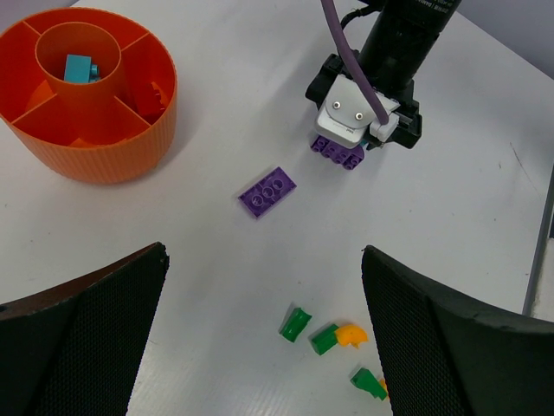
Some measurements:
The estimated depth of the point at (x=214, y=216) from the camera is 0.375 m.
From the look of it, the point at (x=235, y=30) is 0.470 m from the camera.
Along the camera's viewing axis, the point at (x=125, y=68) is 0.321 m out.
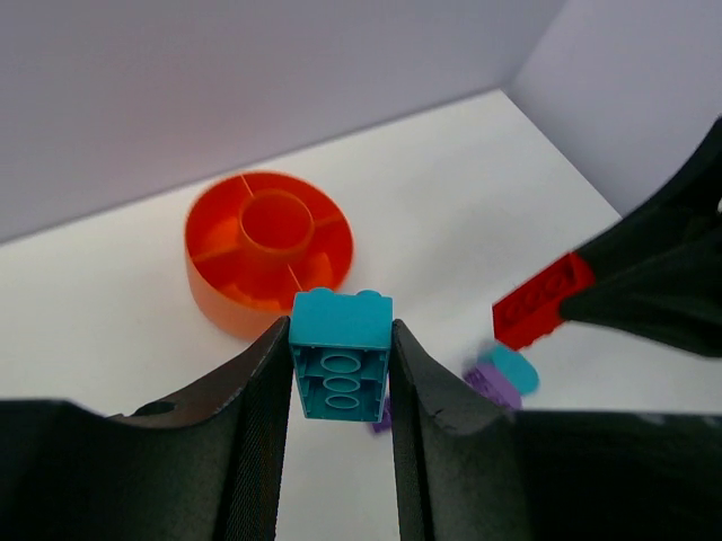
The estimated depth of the point at (x=415, y=283) from the camera is 0.531 m.
From the look of it, the point at (x=684, y=36) is 0.597 m from the camera.
Along the camera's viewing axis, the point at (x=372, y=161) is 0.609 m out.
